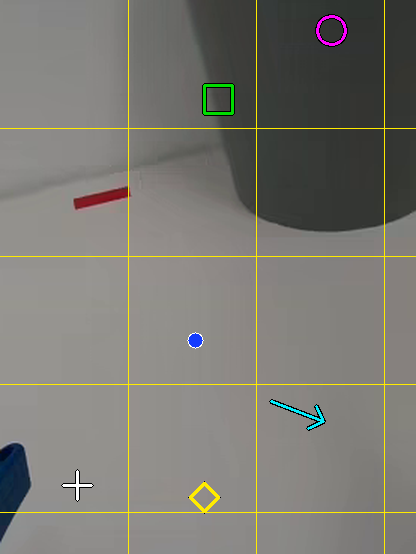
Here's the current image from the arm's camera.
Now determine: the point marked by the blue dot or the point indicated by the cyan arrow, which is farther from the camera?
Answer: The point marked by the blue dot.
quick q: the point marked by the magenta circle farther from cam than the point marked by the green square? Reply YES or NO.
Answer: NO.
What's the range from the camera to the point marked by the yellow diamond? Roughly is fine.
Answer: About 255 mm.
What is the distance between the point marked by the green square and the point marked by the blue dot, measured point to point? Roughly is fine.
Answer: About 165 mm.
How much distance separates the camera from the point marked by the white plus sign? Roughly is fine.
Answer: About 272 mm.
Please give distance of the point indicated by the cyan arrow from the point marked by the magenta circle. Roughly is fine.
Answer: About 203 mm.
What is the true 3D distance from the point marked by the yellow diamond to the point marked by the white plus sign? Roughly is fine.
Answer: About 60 mm.
